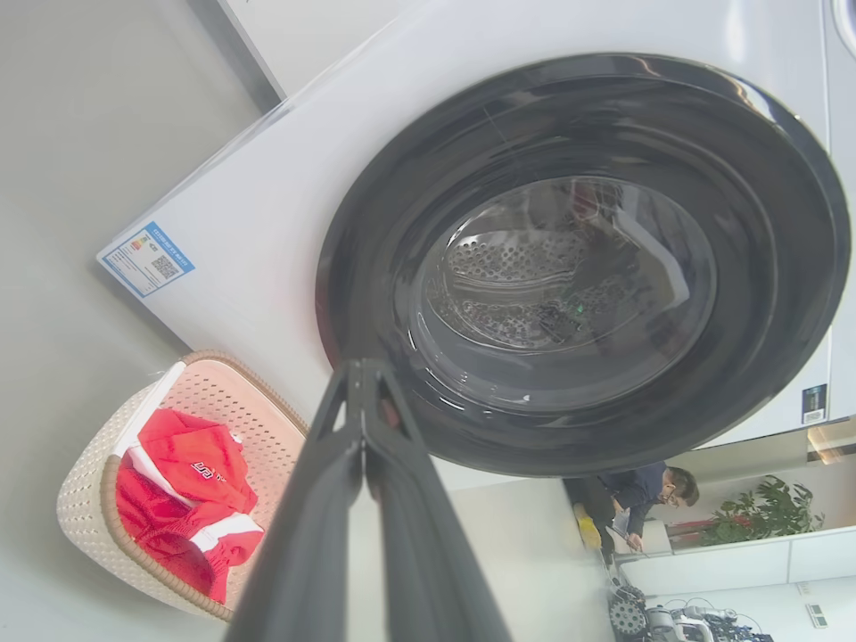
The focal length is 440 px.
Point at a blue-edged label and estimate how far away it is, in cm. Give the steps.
Position in the image: (149, 261)
Opposite edges: (130, 239), (164, 284)
Size in the image = √((164 - 130)² + (284 - 239)²) = 56 px
True size ≈ 6.4 cm
Distance = focal length × true size / size in the image = 440 × 6.4 / 56 = 50.3 cm
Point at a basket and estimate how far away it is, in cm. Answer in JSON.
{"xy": [209, 386], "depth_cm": 54.2}
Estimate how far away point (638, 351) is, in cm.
48.0
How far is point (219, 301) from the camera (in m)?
0.537
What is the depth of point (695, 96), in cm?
29.1
